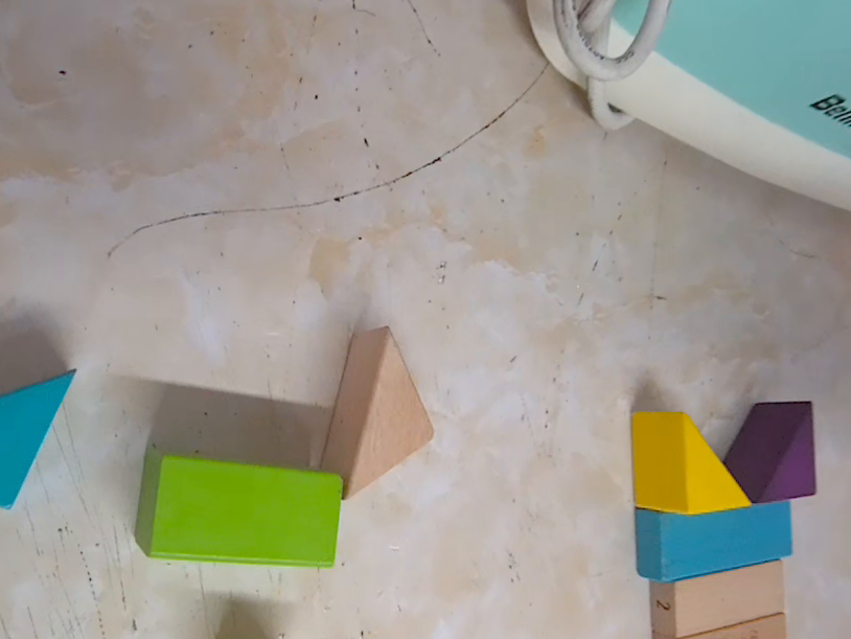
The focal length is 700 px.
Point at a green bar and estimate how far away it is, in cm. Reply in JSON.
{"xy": [220, 510], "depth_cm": 21.2}
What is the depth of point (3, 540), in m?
0.215
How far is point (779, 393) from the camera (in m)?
0.367
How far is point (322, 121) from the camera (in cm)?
26.0
